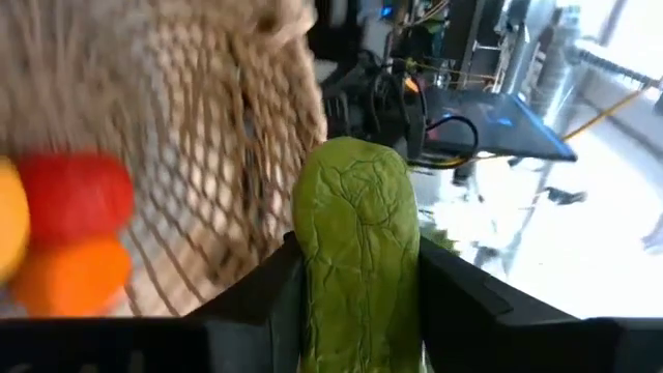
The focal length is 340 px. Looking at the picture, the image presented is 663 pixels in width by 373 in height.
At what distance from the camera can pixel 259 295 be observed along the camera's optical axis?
6.5cm

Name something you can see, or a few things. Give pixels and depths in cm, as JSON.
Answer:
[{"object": "wrinkled green vegetable", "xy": [356, 238], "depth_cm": 8.8}]

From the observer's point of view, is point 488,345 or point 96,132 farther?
point 96,132

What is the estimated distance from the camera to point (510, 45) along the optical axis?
4353 millimetres

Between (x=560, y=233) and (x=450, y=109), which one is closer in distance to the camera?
(x=450, y=109)

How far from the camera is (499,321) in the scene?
0.057 meters

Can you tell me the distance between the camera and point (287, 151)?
269 millimetres

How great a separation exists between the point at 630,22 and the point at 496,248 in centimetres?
276.4

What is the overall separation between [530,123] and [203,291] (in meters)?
0.977

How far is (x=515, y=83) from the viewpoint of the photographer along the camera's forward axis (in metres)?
4.398

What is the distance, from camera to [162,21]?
0.280 metres

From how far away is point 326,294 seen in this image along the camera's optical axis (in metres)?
0.086

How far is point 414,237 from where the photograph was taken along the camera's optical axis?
0.091 m

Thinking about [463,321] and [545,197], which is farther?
[545,197]

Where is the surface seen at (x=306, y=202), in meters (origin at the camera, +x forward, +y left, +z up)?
(0.092, 0.006, -0.004)

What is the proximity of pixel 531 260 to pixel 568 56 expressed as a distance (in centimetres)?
244.2

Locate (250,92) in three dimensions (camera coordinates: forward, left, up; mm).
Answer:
(282, 67, 82)

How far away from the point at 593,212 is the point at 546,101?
1455 millimetres
